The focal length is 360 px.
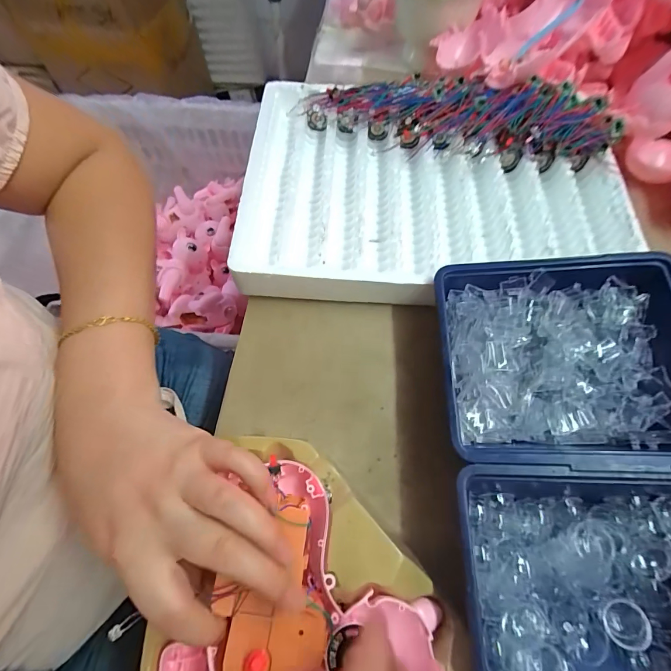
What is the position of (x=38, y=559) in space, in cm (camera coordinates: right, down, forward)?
(-18.3, 13.8, 22.0)

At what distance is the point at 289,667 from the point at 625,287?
1.045 ft

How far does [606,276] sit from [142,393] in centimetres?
32.6

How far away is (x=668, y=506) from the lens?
21.4 centimetres

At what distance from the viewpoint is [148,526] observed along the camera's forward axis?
16.9 centimetres

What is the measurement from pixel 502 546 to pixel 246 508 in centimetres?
16.7

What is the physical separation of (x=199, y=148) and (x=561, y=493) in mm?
1117

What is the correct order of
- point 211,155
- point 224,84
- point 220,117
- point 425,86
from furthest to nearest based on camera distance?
point 224,84 > point 211,155 > point 220,117 > point 425,86

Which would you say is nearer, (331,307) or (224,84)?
(331,307)

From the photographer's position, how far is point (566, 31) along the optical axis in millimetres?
346

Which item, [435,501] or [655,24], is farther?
[655,24]

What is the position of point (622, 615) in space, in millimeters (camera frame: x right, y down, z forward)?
(175, 171, 218)

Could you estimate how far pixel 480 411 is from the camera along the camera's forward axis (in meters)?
0.257

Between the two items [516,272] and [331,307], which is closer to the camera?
[516,272]

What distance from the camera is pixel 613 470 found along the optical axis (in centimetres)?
20.5

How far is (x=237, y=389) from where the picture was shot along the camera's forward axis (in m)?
0.301

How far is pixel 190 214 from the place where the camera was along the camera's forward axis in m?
0.850

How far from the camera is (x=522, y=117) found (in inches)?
13.39

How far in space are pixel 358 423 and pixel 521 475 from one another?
117 mm

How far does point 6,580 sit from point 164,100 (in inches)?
41.15

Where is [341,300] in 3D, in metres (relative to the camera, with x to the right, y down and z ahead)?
(0.005, -0.031, 0.318)

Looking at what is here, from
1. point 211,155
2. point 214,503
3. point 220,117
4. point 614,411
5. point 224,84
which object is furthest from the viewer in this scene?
point 224,84

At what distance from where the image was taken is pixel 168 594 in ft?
0.539
